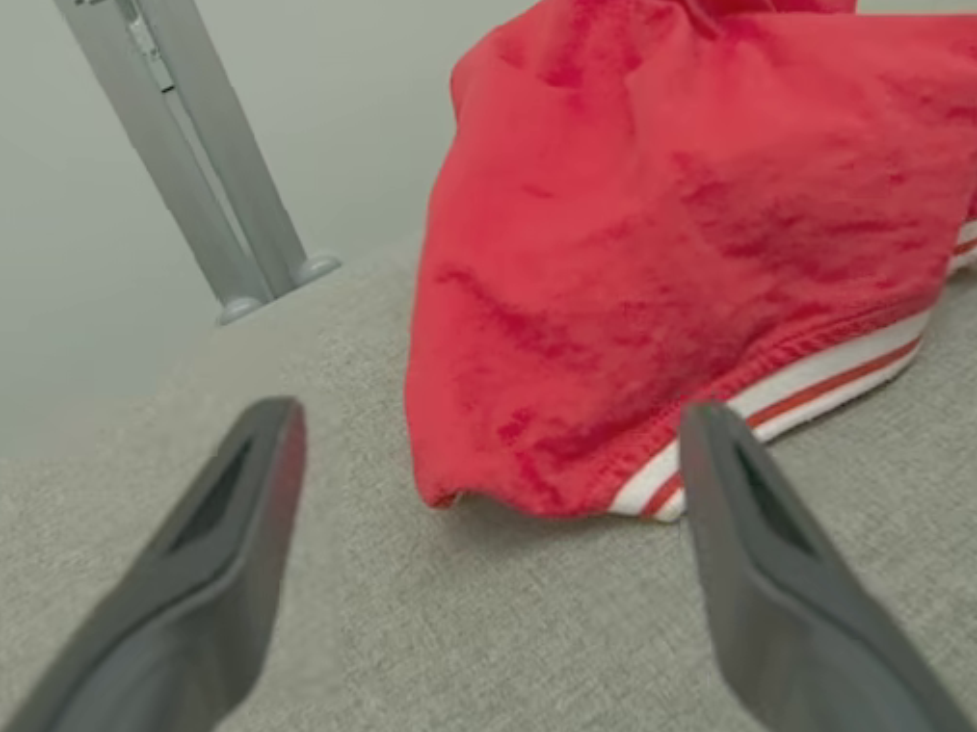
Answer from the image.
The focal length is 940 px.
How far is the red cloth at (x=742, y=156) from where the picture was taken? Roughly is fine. 0.23 meters.
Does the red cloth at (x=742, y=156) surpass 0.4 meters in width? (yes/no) no
